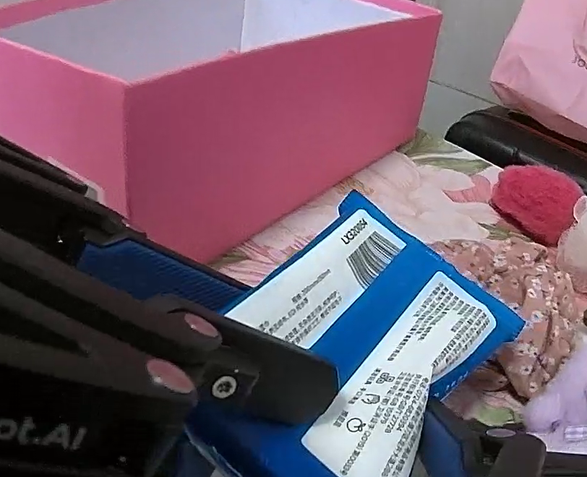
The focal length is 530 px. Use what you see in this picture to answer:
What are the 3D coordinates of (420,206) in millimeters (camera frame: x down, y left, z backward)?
(-22, -84, -352)

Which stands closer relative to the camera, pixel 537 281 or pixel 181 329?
pixel 181 329

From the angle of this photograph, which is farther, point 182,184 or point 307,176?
point 307,176

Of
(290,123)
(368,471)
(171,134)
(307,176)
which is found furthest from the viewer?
(307,176)

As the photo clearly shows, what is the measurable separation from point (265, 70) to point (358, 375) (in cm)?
16.3

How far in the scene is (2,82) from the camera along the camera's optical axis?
25.3 cm

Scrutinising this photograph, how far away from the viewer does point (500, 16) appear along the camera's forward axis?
0.925 meters

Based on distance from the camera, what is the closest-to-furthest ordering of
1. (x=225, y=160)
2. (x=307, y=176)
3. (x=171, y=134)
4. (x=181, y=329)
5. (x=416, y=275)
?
(x=181, y=329)
(x=416, y=275)
(x=171, y=134)
(x=225, y=160)
(x=307, y=176)

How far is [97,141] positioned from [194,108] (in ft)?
0.141

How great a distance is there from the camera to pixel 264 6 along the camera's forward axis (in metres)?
0.476

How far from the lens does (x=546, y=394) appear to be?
0.583 feet

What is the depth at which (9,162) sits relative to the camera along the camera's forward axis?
12.6 centimetres

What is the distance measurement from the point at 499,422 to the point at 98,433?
0.645 ft

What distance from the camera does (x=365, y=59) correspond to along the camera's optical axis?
31.4 centimetres

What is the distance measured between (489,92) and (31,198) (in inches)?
41.06

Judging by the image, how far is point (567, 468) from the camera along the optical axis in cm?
8.2

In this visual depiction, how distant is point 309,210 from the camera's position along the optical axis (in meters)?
0.331

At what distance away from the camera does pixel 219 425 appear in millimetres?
113

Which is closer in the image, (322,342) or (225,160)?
(322,342)

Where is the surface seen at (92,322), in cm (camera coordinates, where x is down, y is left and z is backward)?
(1.2, 2.9, -7.4)

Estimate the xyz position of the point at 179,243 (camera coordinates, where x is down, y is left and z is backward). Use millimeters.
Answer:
(2, 54, -253)

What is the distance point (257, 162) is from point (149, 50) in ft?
0.723

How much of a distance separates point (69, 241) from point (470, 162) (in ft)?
1.163
